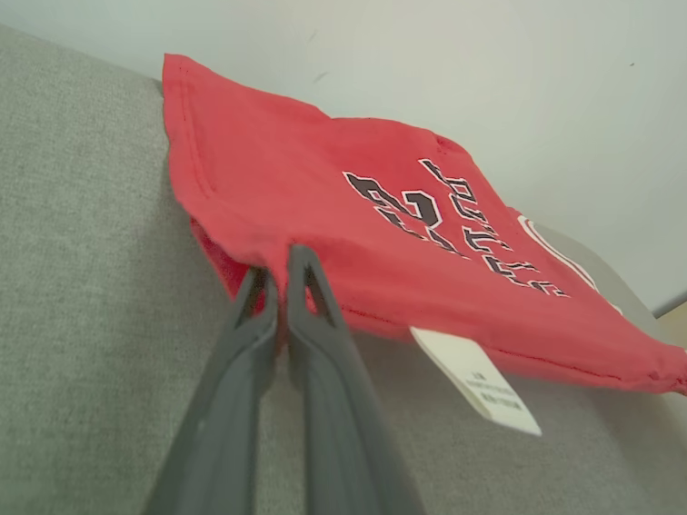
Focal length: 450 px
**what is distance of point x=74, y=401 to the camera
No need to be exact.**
About 114 mm.

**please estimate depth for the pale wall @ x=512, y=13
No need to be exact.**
Around 503 mm.

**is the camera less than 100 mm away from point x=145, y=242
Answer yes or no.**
no

